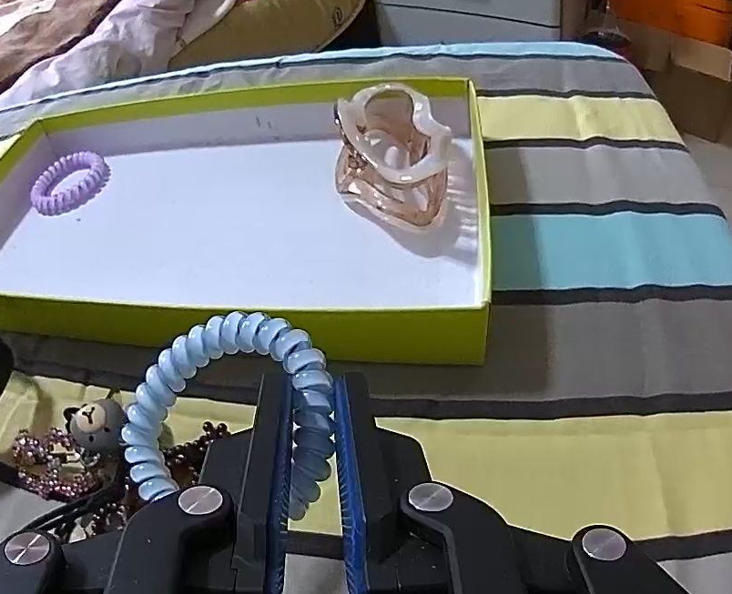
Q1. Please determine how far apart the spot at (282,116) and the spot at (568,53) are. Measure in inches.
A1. 8.1

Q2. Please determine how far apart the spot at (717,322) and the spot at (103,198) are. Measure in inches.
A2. 12.4

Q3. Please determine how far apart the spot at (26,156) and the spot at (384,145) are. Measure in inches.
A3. 9.3

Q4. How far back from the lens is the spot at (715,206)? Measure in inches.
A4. 9.3

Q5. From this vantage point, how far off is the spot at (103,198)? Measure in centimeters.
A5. 29.1

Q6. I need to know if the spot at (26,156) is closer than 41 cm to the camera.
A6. yes

